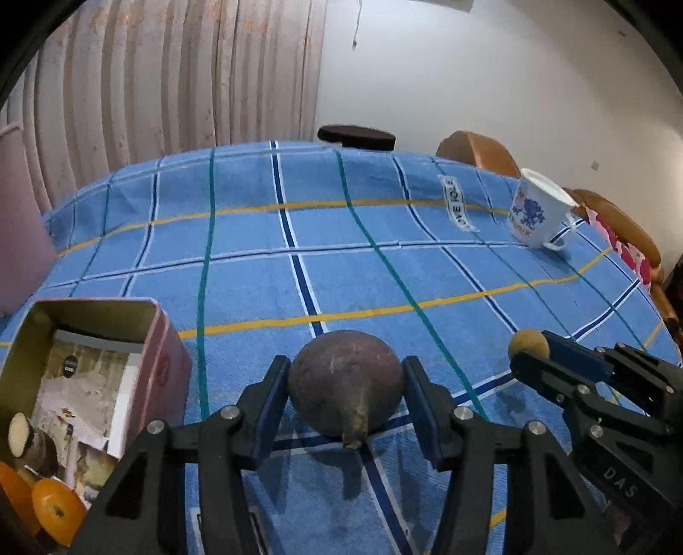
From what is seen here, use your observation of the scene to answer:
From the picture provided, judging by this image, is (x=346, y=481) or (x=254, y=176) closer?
(x=346, y=481)

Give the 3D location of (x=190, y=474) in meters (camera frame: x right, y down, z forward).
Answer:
(-0.076, 0.090, 0.090)

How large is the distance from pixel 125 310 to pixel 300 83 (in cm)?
226.3

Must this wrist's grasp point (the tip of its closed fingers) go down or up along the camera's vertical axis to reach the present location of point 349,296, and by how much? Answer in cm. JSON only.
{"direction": "up", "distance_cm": 3.3}

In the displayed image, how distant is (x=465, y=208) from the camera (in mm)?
333

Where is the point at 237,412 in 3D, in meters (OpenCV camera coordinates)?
(-0.034, 0.038, 0.074)

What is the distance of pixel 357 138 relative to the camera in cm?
168.5

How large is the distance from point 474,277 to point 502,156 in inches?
50.58

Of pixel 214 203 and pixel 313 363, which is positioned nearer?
pixel 313 363

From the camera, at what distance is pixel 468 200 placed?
0.335m

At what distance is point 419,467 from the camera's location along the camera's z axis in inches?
4.34

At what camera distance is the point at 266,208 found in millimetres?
269

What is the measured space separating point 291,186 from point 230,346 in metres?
0.201

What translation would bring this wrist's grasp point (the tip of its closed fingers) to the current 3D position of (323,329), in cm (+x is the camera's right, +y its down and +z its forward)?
(-1.3, -1.2, 3.7)

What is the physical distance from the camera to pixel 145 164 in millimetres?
244

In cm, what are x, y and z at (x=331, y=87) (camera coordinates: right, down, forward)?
(-11.8, -190.2, 186.5)

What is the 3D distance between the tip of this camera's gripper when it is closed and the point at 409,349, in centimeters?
5.6

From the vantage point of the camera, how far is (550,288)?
24.0 centimetres

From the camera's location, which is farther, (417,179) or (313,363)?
(417,179)

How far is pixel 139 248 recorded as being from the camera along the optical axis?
208mm

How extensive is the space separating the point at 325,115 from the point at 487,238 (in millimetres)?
2414

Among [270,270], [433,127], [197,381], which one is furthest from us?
[433,127]

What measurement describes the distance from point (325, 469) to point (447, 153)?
1.894 metres

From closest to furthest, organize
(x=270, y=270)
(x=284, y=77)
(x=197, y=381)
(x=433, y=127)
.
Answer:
(x=197, y=381) → (x=270, y=270) → (x=284, y=77) → (x=433, y=127)

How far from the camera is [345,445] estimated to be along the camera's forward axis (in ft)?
0.247

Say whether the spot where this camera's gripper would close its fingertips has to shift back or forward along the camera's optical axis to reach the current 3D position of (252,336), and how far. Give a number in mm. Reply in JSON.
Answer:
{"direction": "forward", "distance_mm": 28}

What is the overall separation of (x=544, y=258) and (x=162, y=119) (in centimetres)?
134.7
